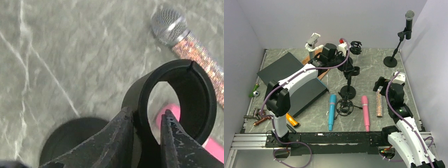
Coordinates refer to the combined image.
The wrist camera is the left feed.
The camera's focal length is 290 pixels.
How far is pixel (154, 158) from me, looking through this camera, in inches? 5.6
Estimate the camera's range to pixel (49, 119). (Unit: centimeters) 36.2
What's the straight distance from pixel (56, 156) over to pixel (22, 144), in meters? 0.042
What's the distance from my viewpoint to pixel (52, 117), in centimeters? 36.3
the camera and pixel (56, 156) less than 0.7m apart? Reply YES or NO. YES
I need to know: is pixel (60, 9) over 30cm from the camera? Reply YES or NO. YES
